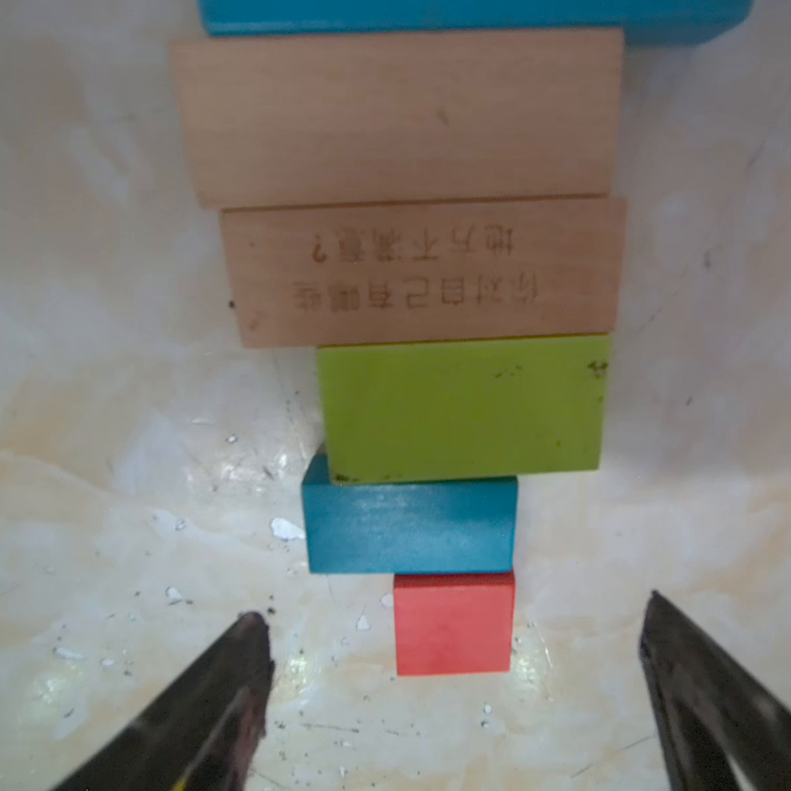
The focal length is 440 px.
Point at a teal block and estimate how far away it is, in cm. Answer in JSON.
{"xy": [377, 528], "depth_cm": 10.5}
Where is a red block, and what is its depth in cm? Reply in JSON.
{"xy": [452, 611], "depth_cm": 11.1}
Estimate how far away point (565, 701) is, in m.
0.146
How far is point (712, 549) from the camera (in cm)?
12.9
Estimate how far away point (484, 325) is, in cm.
8.9
